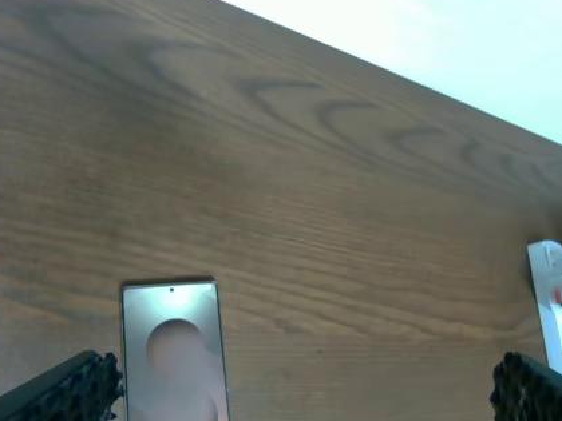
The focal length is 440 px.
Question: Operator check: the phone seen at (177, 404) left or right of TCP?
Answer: left

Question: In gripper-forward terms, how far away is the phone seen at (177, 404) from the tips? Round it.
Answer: around 0.16 m

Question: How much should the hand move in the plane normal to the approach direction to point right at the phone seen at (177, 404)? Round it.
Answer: 0.10 m to the left and 0.20 m down

